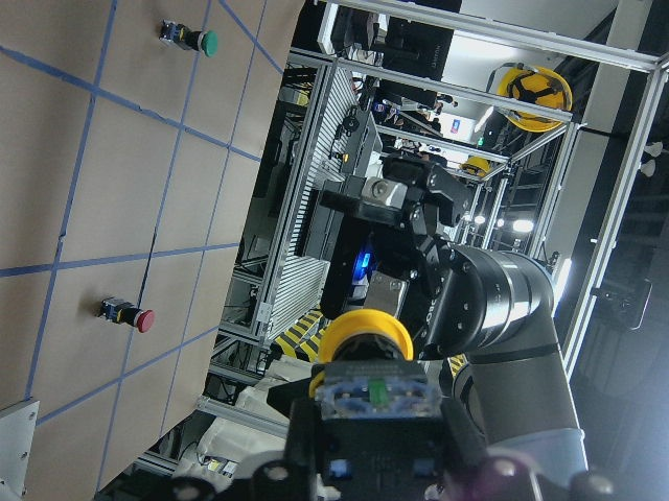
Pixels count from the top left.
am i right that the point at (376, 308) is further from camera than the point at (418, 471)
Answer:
Yes
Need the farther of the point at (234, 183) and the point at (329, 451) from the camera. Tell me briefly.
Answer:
It's the point at (234, 183).
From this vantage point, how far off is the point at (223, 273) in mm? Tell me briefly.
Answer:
Depth: 1293 mm.
